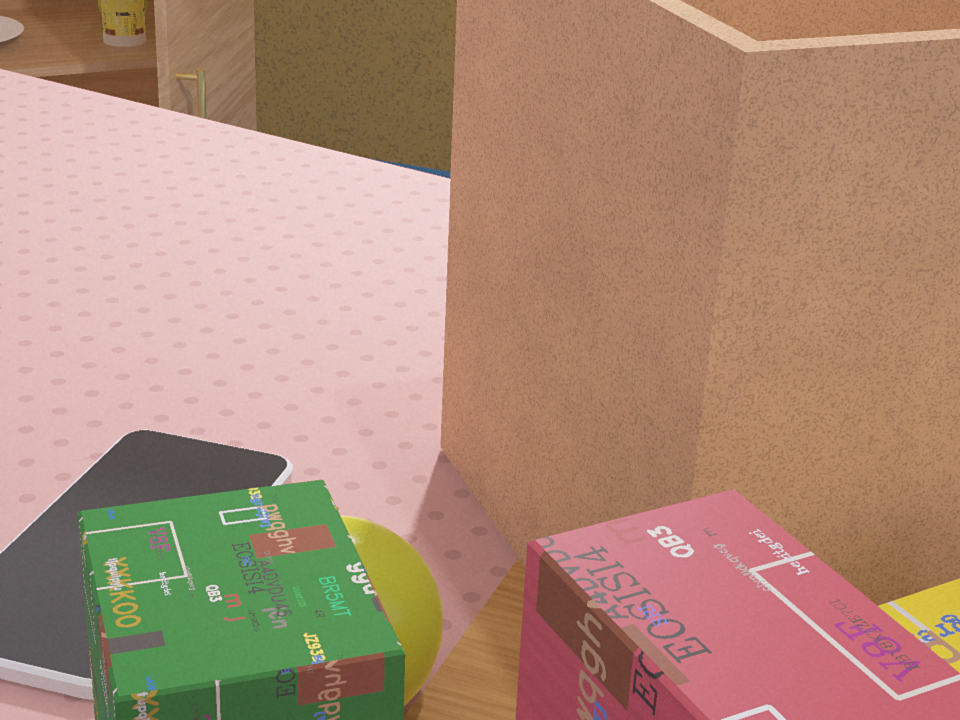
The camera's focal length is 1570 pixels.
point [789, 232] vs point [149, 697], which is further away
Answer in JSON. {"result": "point [789, 232]"}
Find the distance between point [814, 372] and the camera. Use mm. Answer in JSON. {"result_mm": 434}
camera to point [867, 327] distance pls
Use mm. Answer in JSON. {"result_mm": 434}
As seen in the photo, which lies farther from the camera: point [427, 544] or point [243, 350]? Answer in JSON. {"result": "point [243, 350]"}
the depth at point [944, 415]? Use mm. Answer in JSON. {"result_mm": 460}
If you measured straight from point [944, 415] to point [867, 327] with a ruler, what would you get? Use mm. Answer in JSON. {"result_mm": 46}
